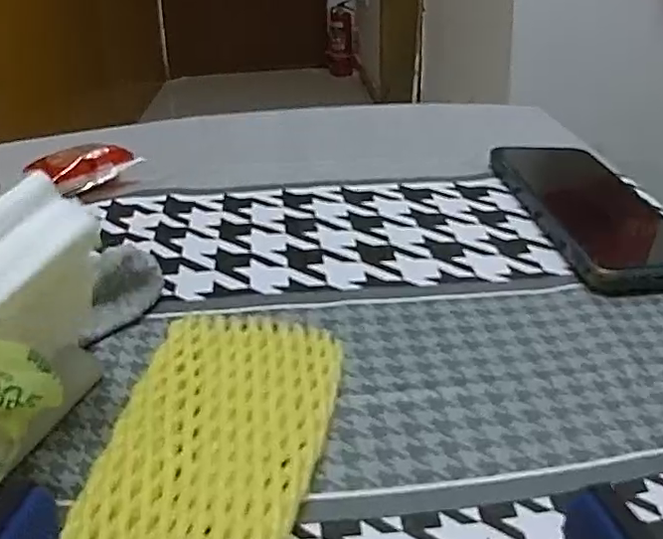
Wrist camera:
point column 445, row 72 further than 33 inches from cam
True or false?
true
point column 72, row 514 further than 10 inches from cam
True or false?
false
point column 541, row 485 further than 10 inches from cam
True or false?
false
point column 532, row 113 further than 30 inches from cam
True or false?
false
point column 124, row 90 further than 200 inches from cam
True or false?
false
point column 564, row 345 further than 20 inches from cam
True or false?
false
